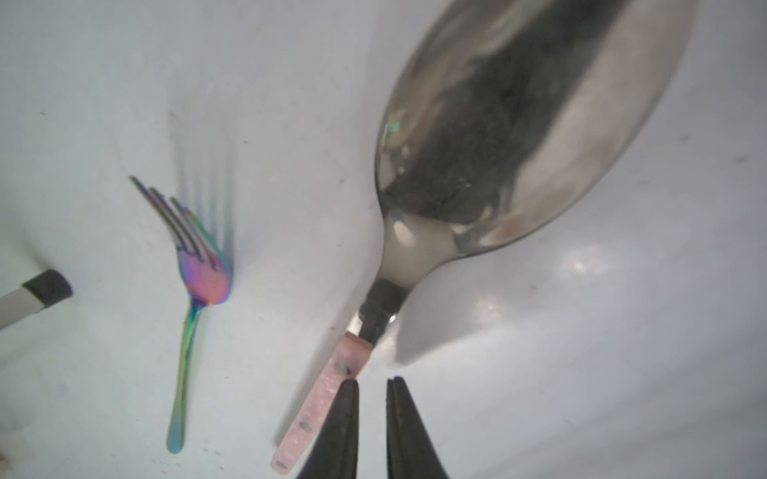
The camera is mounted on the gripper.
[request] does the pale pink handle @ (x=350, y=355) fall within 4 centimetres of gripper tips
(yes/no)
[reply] yes
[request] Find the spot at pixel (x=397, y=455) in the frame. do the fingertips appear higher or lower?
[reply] higher
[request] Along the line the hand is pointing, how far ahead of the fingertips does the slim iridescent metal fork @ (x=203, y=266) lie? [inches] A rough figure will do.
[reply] ~1 inch
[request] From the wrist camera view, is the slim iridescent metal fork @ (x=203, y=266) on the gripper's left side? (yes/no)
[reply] yes
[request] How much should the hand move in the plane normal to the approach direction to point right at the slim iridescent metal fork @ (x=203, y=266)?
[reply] left by 6.9 centimetres, up by 3.2 centimetres
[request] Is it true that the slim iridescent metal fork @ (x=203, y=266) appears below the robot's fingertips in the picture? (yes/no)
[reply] no
